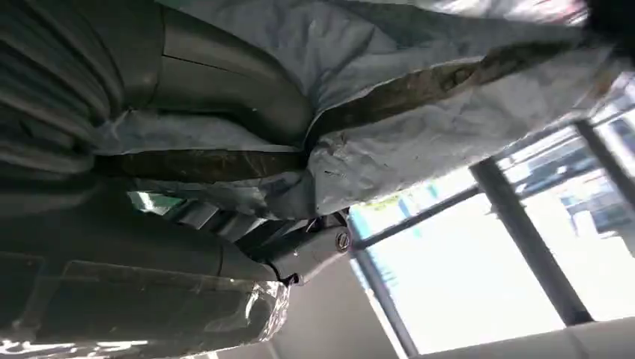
Q1. Check which of the spot at [609, 221] and the spot at [414, 343] is farther from the camera.
Options: the spot at [609, 221] | the spot at [414, 343]
A1. the spot at [414, 343]

Q2. How far is the spot at [609, 221] to the spot at [443, 339]?
Options: 2.3 ft | 4.1 ft
A2. 4.1 ft

Q3. How distant is the spot at [478, 332] from the spot at [560, 256]?
Options: 0.7 ft | 1.3 ft | 2.3 ft | 0.4 ft
A3. 2.3 ft

Q4. What is the distance between the camera and the spot at [568, 167]?
Options: 6.5 ft | 4.5 ft | 2.2 ft | 3.2 ft
A4. 6.5 ft

